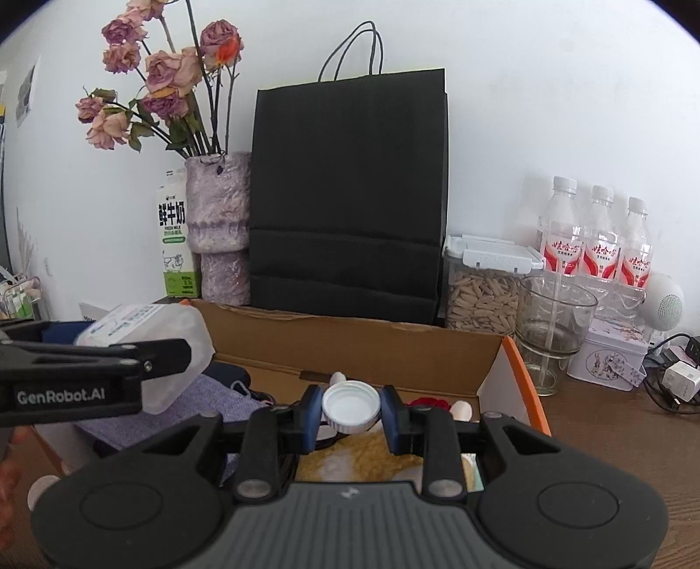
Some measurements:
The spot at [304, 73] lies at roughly 41 cm from the camera.
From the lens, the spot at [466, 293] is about 35 cm away.
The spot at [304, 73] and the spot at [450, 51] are 23 cm apart.
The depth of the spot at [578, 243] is 33 cm.
